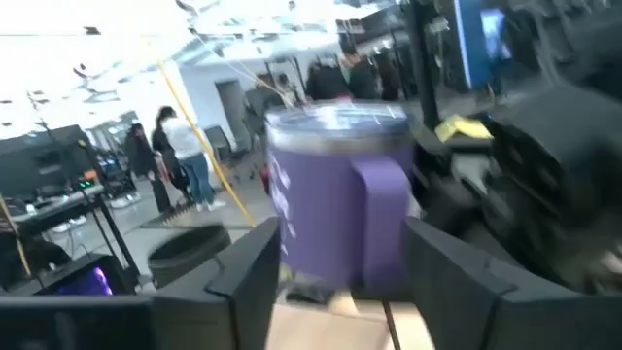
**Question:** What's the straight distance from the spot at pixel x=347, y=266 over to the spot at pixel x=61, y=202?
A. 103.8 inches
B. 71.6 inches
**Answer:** A. 103.8 inches

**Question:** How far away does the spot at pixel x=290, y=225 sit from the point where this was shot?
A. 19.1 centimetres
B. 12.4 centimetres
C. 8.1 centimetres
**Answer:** A. 19.1 centimetres

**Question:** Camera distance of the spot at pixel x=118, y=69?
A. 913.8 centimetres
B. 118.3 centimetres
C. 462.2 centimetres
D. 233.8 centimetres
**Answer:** C. 462.2 centimetres

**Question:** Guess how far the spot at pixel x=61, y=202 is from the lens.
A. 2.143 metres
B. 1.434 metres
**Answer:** A. 2.143 metres

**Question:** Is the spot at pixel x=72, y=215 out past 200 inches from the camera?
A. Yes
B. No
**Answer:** B. No

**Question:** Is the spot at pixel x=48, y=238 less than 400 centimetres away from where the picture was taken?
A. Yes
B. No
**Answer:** A. Yes

